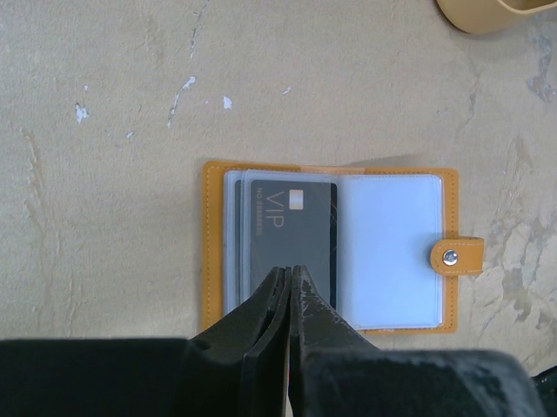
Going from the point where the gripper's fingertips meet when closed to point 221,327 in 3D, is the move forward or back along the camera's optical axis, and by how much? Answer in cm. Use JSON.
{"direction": "back", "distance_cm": 6.4}

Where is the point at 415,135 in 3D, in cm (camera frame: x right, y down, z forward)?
(9.6, -5.1, 25.4)

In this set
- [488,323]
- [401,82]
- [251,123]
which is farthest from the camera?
[488,323]

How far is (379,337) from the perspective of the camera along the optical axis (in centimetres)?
24.5

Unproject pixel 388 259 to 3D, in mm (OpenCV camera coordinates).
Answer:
(66, 30, 219)

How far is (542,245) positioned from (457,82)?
16.1 centimetres

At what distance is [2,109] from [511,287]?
350mm

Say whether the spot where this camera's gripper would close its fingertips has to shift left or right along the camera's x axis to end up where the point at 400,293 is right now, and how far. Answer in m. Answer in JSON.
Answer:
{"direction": "right", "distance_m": 0.069}

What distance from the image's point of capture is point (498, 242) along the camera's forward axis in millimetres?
282

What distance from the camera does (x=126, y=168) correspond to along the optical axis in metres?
0.193

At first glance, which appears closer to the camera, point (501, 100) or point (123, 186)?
point (123, 186)

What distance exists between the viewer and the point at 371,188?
22.1 cm

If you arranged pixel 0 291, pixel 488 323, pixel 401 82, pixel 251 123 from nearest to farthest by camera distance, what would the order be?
pixel 0 291, pixel 251 123, pixel 401 82, pixel 488 323

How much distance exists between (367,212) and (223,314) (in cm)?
10.1

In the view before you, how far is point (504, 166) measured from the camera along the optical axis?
0.933 feet

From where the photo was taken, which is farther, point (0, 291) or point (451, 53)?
point (451, 53)

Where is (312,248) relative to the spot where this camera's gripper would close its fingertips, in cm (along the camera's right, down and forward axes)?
(1.4, -0.3, 6.3)

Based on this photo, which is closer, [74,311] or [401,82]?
[74,311]

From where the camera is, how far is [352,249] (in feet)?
0.722

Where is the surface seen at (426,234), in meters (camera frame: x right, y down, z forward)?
(0.089, 0.016, 0.218)

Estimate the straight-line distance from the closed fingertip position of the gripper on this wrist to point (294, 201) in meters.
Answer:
0.067

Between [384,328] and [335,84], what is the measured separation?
15.4 cm

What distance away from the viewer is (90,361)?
0.107 ft

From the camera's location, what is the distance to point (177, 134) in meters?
0.201

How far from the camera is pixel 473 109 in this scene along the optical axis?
27.2 cm

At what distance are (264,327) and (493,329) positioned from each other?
273 mm

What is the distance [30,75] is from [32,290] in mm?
99
